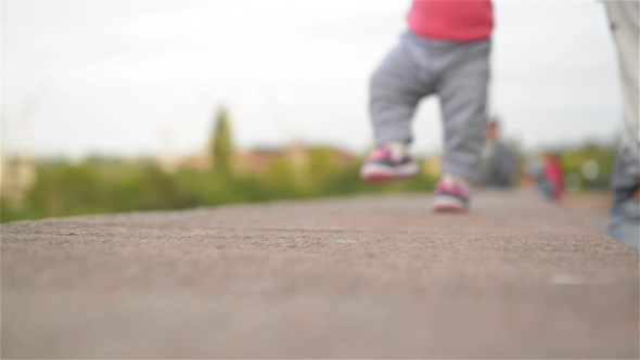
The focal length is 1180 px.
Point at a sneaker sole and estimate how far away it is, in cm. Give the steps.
Pixel: (387, 172)
Opposite edges: (360, 175), (418, 170)
Size in the image = sqrt((418 - 360)**2 + (175 - 170)**2) = 58 px
Real size ~ 12.9 cm
Depth = focal length * real size / size in the image = 1180 * 12.9 / 58 = 262.4 cm
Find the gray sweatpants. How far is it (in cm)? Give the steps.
Pixel: (440, 80)
Opposite edges: (397, 47), (480, 162)
Size in the image = sqrt((480 - 397)**2 + (162 - 47)**2) = 142 px
Real size ~ 33.1 cm
Depth = focal length * real size / size in the image = 1180 * 33.1 / 142 = 275.1 cm
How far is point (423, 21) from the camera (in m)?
2.76
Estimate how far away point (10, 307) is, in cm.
142.1
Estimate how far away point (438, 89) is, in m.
2.81
